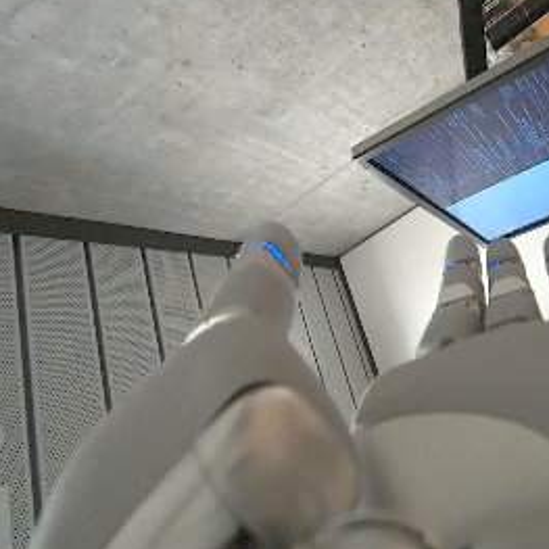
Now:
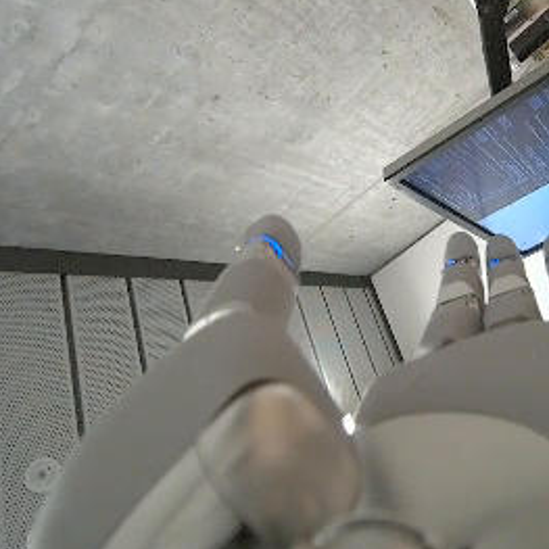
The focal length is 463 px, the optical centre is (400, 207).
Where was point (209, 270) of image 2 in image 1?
[174, 241]
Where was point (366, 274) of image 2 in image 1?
[335, 255]
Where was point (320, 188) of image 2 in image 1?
[292, 165]
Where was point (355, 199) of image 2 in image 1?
[328, 178]
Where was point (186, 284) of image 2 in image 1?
[148, 253]
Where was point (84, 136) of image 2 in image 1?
[43, 91]
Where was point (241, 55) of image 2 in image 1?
[214, 20]
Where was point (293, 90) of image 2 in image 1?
[268, 62]
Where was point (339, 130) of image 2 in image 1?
[314, 107]
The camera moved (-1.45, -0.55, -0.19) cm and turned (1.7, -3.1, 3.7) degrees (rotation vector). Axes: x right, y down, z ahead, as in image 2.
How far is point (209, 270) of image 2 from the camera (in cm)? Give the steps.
In image 1: (174, 241)
Lens distortion: small
With the camera's turn undone = (174, 241) rotated by (-1.7, 3.1, -3.7) degrees = (207, 267)
Shift in y = 267 − 270 = -3 px, too small to triangulate
Estimated depth ≈ 187.3 cm
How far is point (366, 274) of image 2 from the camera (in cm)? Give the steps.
In image 1: (335, 255)
Lens distortion: small
With the camera's turn undone = (335, 255) rotated by (-1.7, 3.1, -3.7) degrees = (364, 272)
Shift in x = 364 − 366 = -2 px, too small to triangulate
Estimated depth ≈ 272.4 cm
